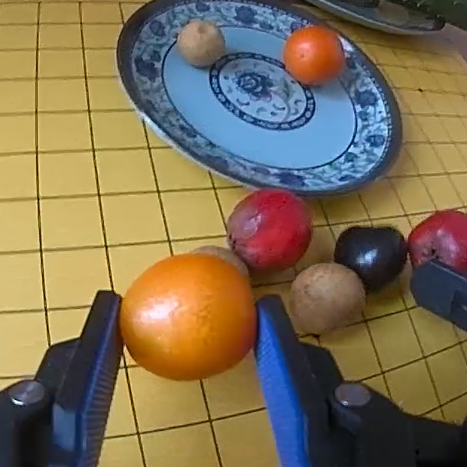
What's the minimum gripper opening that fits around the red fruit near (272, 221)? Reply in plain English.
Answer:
About 2.9 cm.
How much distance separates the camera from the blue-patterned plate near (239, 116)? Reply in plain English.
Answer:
Around 21.5 cm.
